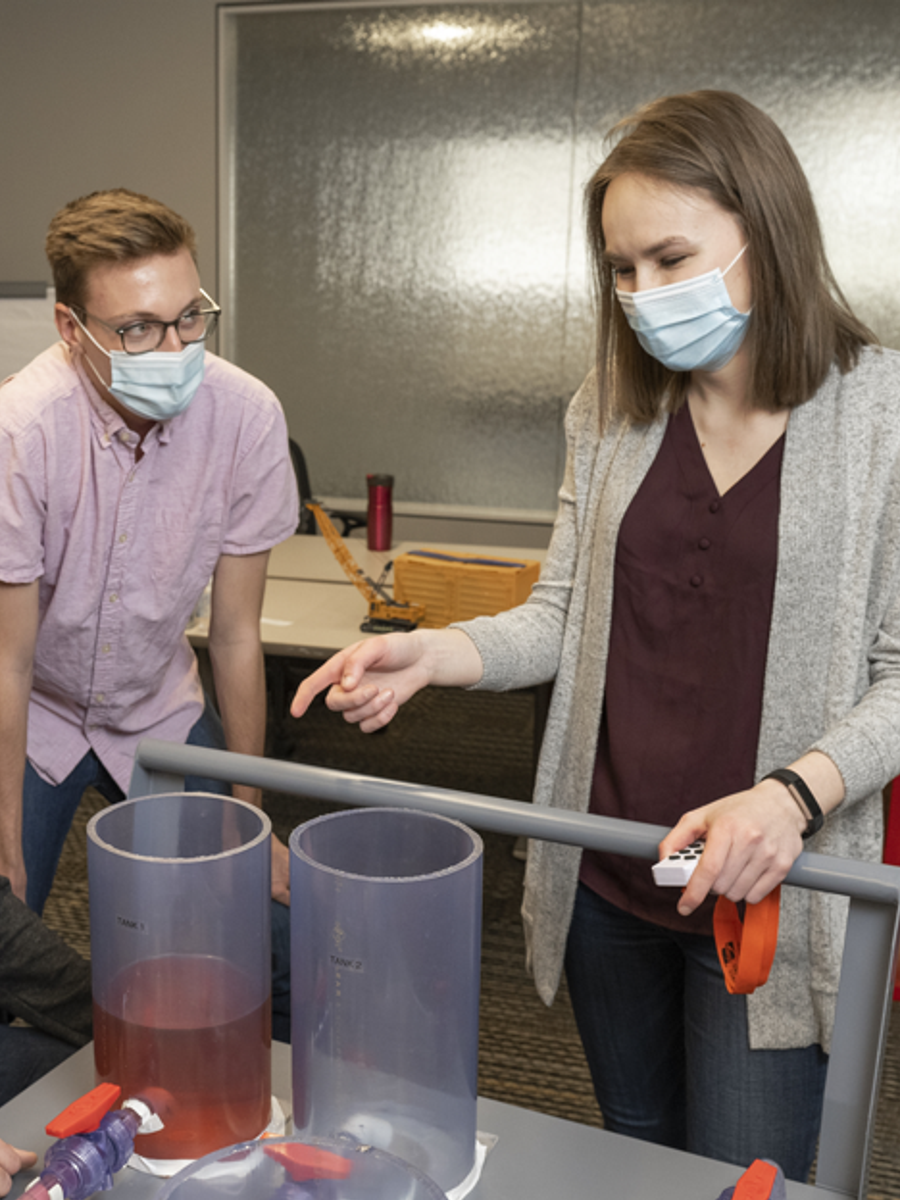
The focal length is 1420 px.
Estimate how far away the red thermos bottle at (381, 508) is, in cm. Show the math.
Edges: (380, 473), (380, 551)
Physical span ≈ 20.9 cm
Span in pixels = 551 - 473 = 78 px
Distance from the camera = focal length · physical span / span in pixels = 1420 · 20.9 / 78 = 380.5 cm
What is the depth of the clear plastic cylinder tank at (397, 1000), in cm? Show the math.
Edges: (442, 816), (442, 1190)
Physical span ≈ 24.0 cm
Span in pixels = 1190 - 816 = 374 px
Distance from the camera = focal length · physical span / span in pixels = 1420 · 24.0 / 374 = 91.1 cm
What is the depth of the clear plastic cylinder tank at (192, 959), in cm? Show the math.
Edges: (178, 791), (185, 1159)
Physical span ≈ 24.7 cm
Span in pixels = √((185 - 178)² + (1159 - 791)²) = 368 px
Distance from the camera = focal length · physical span / span in pixels = 1420 · 24.7 / 368 = 95.3 cm
